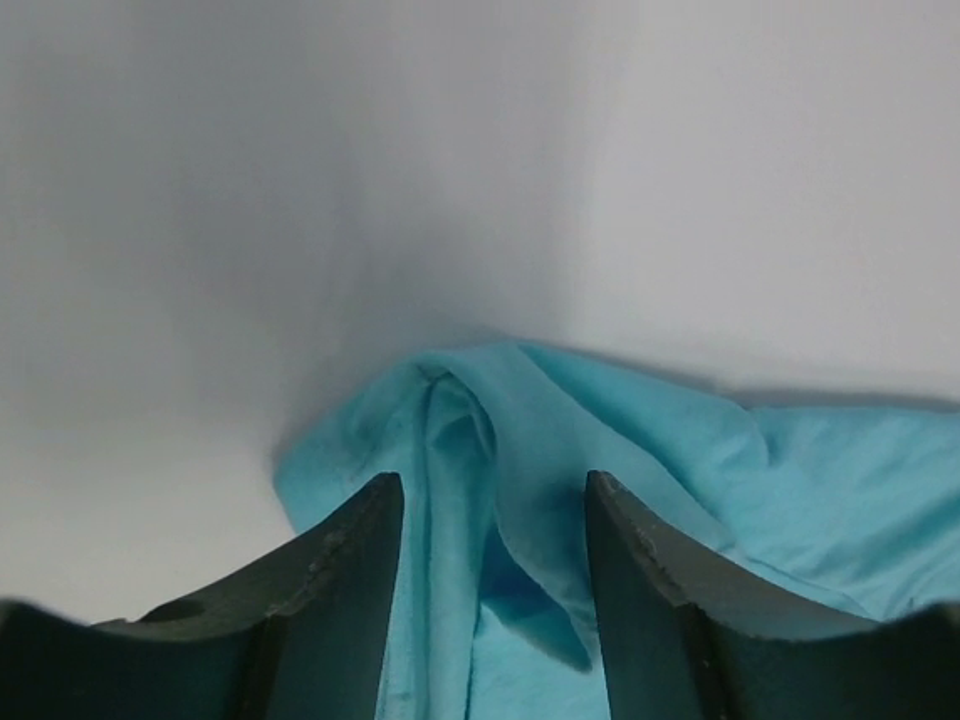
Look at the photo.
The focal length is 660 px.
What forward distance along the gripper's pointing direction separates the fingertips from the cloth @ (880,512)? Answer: 3.0 centimeters
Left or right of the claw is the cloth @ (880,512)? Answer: right
